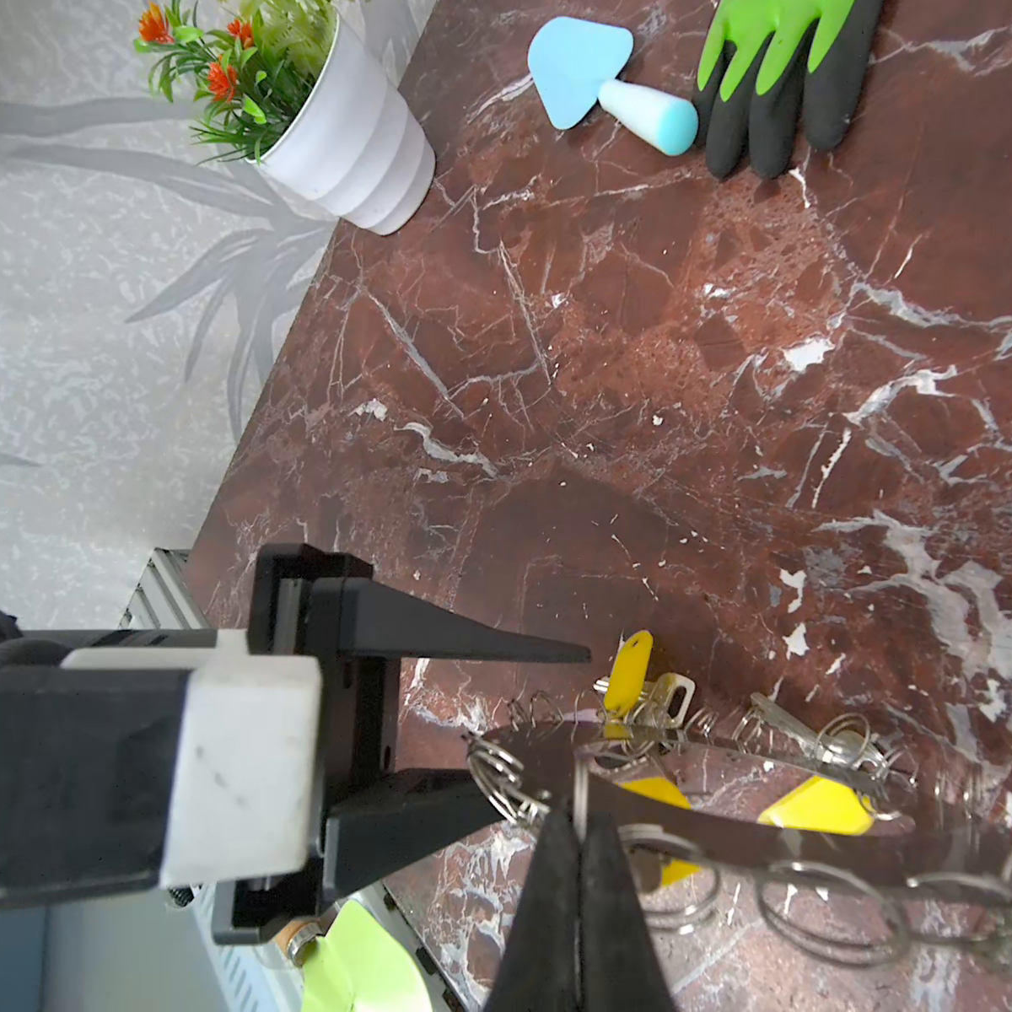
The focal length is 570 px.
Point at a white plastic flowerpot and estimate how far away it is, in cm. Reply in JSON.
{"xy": [352, 156], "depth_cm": 45.5}
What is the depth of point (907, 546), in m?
0.222
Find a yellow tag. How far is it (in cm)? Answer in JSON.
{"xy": [819, 806], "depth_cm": 20.8}
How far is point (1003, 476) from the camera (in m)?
0.209
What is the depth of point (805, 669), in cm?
23.1
